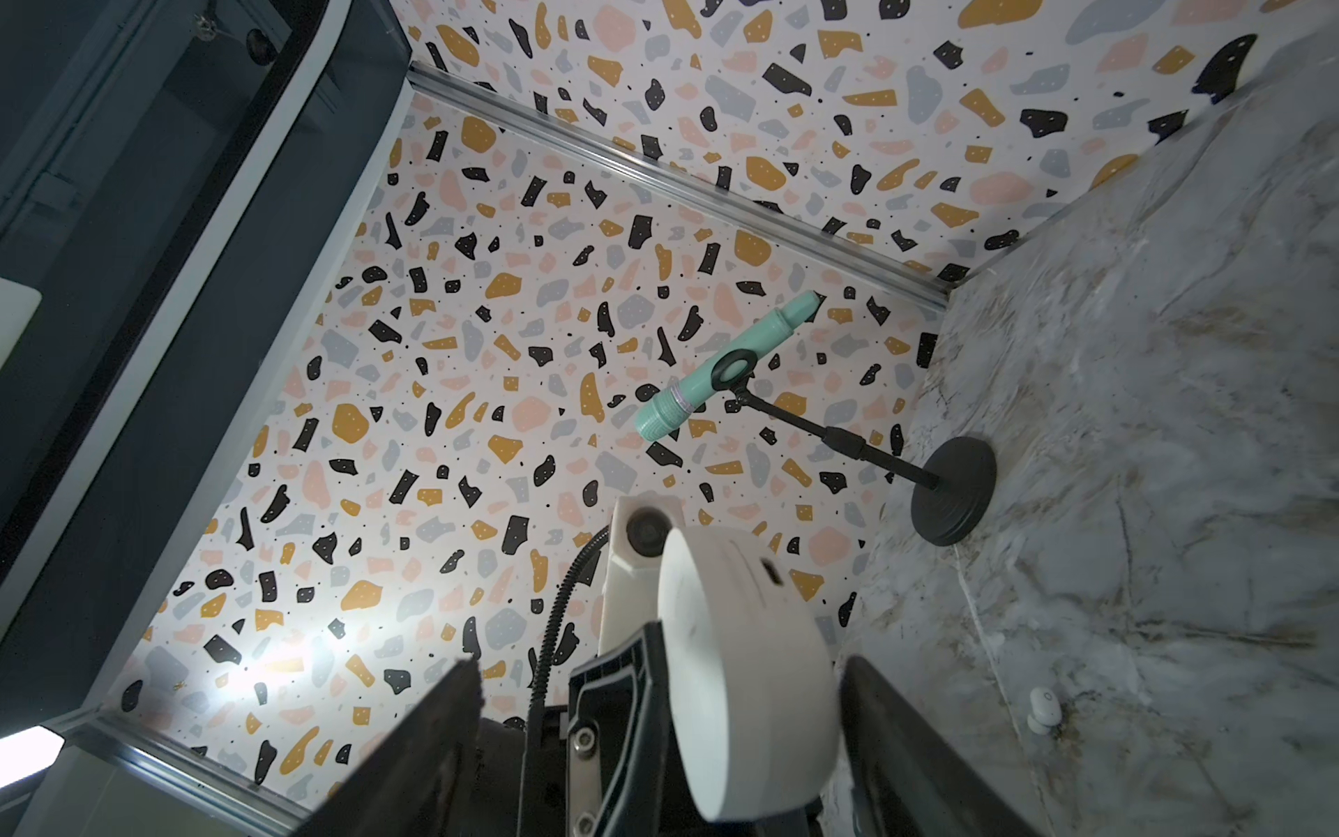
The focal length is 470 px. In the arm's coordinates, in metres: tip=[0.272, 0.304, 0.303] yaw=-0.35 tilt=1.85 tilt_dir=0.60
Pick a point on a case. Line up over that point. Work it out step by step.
Case: at (753, 674)
Spot straight below the gripper: (698, 706)
Error right in the picture ~ 0.011 m
Error up in the picture ~ -0.014 m, ignoring height (the point only appears above the landing spot because of the viewpoint)
Picture right, in the arm's axes = (cos(yaw), sin(yaw)) = (cos(-0.35), sin(-0.35)) = (0.939, -0.343)
Picture up, in the arm's axes = (-sin(yaw), cos(yaw)) = (0.343, 0.939)
Move = error right * picture right + error up * picture up = 0.011 * (0.939, -0.343) + (-0.014) * (0.343, 0.939) = (0.006, -0.017) m
Goal = tip + move = (0.272, 0.304) + (0.006, -0.017) = (0.278, 0.287) m
Length of the move = sqrt(0.006**2 + (-0.017)**2) = 0.018 m
Lined up before the move (within 0.02 m)? 0.018 < 0.02, so yes
